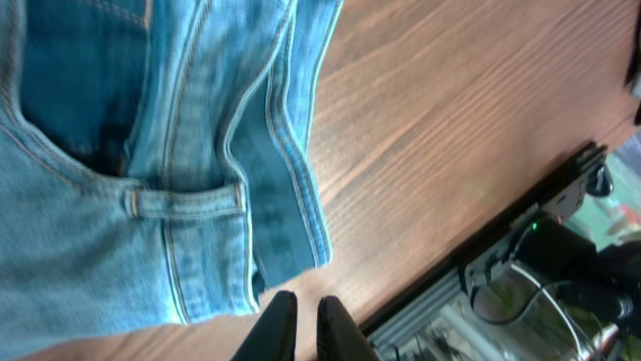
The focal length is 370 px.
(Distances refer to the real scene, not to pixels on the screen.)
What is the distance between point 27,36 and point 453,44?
0.270 meters

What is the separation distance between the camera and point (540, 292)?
389 millimetres

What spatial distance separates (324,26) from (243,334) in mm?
261

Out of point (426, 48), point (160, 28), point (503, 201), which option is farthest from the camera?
point (503, 201)

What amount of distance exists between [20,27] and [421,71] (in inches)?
9.65

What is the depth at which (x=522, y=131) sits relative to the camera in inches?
15.28

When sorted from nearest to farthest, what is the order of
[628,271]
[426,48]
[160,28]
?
1. [160,28]
2. [426,48]
3. [628,271]

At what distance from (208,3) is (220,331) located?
25.2cm

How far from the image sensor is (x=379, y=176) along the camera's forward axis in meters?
0.313

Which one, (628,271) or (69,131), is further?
(628,271)

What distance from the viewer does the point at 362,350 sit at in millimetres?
64

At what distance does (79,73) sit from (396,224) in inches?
11.05

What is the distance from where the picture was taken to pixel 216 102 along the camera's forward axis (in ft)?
0.673

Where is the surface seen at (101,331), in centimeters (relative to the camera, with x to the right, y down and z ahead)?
(-13.8, 9.5, 22.3)

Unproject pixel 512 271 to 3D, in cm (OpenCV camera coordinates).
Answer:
(23.7, 11.3, 45.6)

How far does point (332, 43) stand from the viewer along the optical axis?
23.4cm

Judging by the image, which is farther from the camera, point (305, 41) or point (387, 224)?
point (387, 224)

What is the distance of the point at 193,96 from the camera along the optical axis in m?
0.197

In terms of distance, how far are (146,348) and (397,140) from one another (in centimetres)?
25.8

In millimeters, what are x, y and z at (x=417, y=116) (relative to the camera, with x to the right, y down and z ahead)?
(80, -53, 303)

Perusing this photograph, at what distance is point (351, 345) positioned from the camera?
0.214 ft

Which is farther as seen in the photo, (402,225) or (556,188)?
(556,188)

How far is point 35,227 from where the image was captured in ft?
0.608
